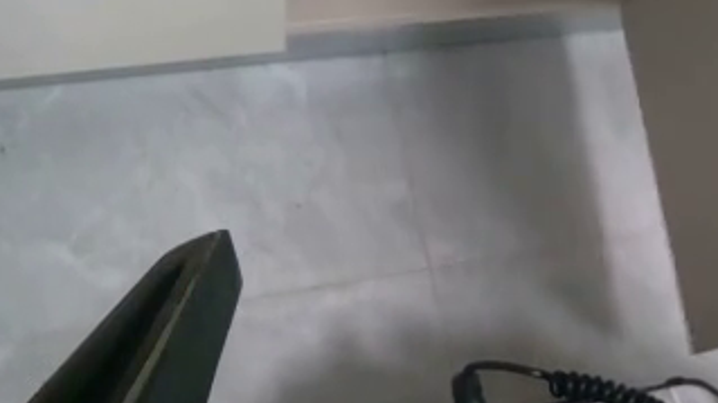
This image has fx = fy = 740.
Estimate the distance from the camera to the spot at pixel (500, 138).
84.1 cm.

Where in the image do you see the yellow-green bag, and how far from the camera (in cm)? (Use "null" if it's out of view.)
null

Estimate depth: the spot at pixel (241, 50).
70.6 cm.

If I'm looking through this camera, how far away is the floor at (415, 163)? (Use "null" if it's out of view.)
82.2 cm.

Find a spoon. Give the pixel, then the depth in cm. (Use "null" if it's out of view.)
null

